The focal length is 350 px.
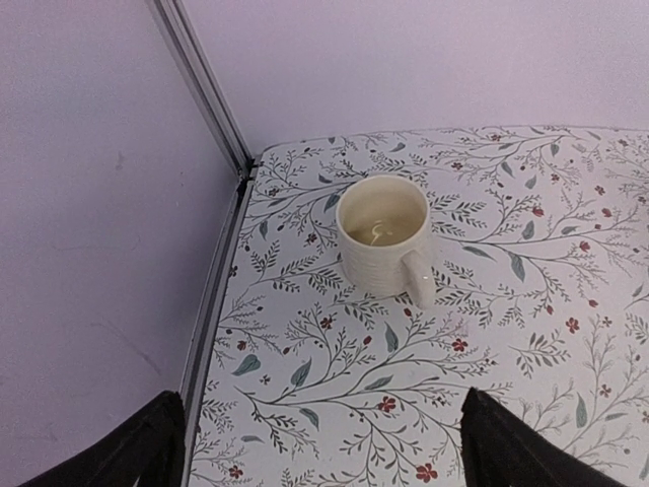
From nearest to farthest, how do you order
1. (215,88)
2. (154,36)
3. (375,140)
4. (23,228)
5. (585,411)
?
(23,228) → (585,411) → (154,36) → (215,88) → (375,140)

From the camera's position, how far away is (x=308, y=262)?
40.4 cm

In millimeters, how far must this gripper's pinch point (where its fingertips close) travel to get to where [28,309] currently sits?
258

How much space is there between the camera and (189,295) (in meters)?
0.429

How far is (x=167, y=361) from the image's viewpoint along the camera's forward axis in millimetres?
373

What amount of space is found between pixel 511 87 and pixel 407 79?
15.7 centimetres

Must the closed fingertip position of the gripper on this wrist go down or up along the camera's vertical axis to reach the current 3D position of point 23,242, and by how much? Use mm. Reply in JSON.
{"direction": "up", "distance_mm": 49}

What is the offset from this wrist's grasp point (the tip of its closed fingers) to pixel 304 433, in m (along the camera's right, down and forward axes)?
(-0.016, 0.132, 0.198)

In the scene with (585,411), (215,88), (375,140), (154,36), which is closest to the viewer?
(585,411)

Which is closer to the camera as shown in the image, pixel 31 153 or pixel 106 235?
pixel 31 153

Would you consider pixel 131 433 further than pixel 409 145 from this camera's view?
No

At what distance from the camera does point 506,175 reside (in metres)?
0.414

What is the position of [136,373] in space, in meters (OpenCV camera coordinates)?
(-0.200, 0.145, 0.318)

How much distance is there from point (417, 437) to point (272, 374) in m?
0.156

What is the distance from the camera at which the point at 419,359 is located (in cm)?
31.0

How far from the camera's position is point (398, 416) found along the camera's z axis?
11.15 inches

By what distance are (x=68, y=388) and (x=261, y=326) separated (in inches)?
8.38

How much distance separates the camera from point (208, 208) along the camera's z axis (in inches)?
19.28

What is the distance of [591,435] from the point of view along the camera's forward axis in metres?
0.218

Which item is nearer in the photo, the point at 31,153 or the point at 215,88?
the point at 31,153

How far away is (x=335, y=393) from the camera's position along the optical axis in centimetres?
31.0

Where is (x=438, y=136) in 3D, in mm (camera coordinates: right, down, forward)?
(175, -153, 482)

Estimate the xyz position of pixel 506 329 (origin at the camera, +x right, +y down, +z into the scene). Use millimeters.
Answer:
(185, 90, 304)

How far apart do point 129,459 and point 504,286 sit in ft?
1.183

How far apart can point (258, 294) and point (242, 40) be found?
0.332m

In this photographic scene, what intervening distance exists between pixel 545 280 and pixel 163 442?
0.377m

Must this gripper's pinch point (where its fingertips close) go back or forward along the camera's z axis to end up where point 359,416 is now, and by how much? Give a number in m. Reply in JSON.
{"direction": "forward", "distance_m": 0.198}
